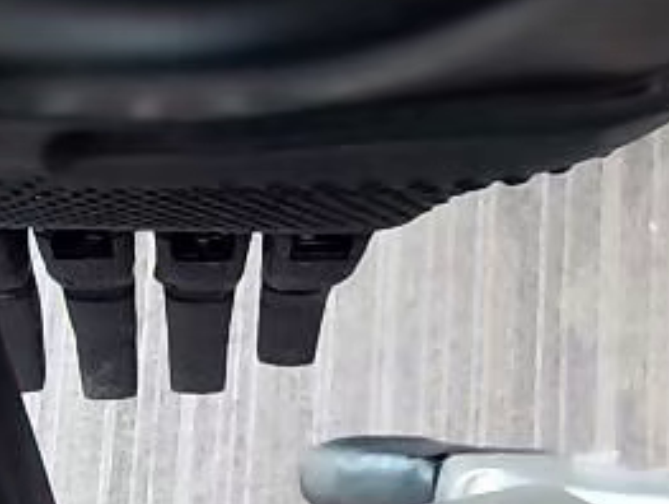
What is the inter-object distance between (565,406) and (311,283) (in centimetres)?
49.2

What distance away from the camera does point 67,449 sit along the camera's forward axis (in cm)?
57.3

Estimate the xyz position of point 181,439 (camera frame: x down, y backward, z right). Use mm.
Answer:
(146, -578, -118)

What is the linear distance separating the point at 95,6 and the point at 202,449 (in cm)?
56.2

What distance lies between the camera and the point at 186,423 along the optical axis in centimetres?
58.0

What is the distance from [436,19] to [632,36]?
1.9 cm

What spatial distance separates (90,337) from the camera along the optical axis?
0.499 feet

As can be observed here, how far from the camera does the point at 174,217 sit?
9.2 centimetres

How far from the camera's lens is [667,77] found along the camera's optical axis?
0.07m

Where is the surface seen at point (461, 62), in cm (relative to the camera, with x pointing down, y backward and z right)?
(-1.5, -6.4, 0.9)

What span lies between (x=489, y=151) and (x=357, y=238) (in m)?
0.06

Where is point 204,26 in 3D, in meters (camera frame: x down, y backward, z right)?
(-0.015, -0.052, -0.009)

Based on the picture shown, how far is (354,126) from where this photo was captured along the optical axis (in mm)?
69

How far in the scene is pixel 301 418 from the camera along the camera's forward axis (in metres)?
0.59

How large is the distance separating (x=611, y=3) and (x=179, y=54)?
3.3cm

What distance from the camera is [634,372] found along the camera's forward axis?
615 millimetres

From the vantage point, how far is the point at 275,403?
588 mm

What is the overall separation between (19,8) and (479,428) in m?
0.58
